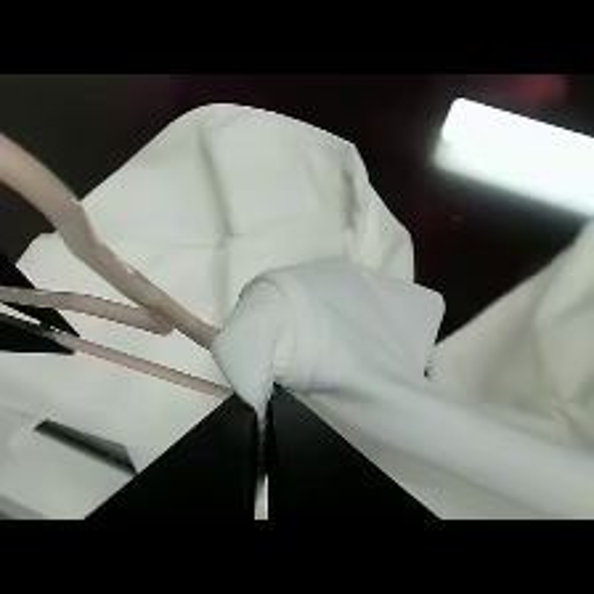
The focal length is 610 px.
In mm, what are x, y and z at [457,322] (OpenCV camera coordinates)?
(155, -5, 473)

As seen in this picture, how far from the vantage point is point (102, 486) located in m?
0.52

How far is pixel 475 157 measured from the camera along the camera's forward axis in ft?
1.56

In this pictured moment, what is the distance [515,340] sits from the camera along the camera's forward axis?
0.46 metres

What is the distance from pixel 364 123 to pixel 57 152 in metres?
0.27

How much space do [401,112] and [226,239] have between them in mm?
174

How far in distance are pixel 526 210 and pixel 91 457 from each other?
406 millimetres

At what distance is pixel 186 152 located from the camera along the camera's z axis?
52.2 cm

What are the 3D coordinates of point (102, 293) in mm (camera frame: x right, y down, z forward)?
(-135, -31, 529)

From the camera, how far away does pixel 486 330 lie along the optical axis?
469 millimetres

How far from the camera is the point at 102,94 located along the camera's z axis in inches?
21.19

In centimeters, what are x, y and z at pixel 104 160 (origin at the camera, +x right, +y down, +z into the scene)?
(-13.4, -14.8, 53.5)

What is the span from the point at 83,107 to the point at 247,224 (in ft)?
0.61

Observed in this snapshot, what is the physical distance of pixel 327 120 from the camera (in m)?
0.50

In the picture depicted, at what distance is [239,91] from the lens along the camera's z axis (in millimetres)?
514

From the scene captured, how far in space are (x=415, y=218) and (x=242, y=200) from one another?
14.1cm

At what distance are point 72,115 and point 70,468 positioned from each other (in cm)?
31.1

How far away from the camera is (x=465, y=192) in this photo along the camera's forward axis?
1.560 ft
